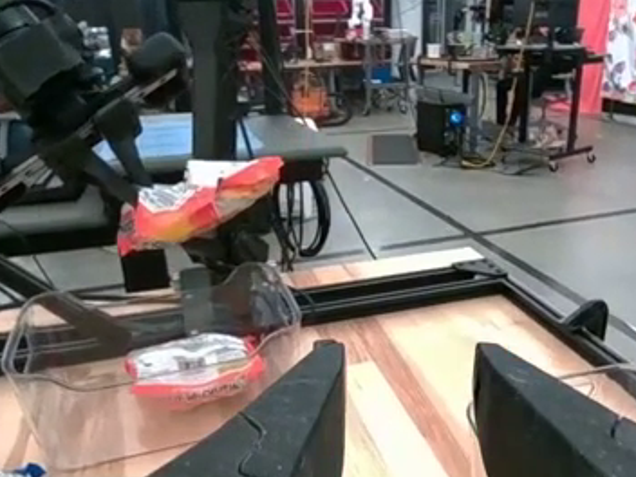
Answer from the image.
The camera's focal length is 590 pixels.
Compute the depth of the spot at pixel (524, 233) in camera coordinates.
Depth: 379.7 centimeters.

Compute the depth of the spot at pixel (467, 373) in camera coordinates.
Depth: 64.6 centimeters.

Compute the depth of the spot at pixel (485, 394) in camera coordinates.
Depth: 9.3 centimeters.

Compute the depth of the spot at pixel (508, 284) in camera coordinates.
Depth: 83.6 centimeters.

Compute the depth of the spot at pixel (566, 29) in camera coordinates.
Depth: 517.2 centimeters.

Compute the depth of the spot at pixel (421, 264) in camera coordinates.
Depth: 94.5 centimeters.

